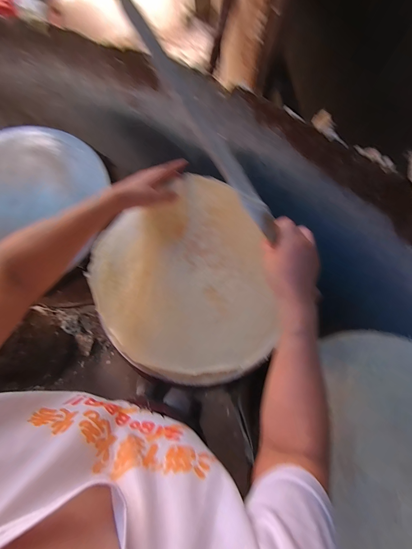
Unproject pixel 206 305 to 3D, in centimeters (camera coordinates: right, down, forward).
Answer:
(0.0, 5.7, 48.5)

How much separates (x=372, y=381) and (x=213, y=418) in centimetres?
94.7

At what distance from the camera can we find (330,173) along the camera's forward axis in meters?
0.476

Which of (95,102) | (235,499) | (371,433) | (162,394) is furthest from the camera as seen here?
(162,394)

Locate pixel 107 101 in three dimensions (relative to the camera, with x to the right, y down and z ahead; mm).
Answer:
(-266, -465, 710)

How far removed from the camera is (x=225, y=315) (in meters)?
0.476

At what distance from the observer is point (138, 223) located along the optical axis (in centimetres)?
50.8

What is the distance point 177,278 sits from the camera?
1.615ft

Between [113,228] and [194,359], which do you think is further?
[113,228]

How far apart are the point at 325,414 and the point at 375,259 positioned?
0.373m

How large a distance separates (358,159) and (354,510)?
20.97 inches

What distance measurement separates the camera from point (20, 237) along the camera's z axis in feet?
1.068

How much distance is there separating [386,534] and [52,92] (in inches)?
44.60

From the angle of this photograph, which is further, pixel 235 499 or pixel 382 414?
pixel 382 414

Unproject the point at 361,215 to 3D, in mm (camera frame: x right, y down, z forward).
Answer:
(298, -114, 507)

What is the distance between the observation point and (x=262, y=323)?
45.5cm

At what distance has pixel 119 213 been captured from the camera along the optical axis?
518 mm

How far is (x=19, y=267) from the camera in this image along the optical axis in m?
0.312

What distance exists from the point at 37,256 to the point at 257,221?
0.944ft

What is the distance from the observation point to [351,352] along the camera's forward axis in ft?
1.504

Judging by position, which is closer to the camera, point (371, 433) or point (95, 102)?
point (371, 433)

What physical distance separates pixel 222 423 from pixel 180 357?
2.964 feet

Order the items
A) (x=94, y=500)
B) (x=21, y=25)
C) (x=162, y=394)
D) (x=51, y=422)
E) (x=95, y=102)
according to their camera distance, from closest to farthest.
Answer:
(x=94, y=500), (x=51, y=422), (x=21, y=25), (x=95, y=102), (x=162, y=394)
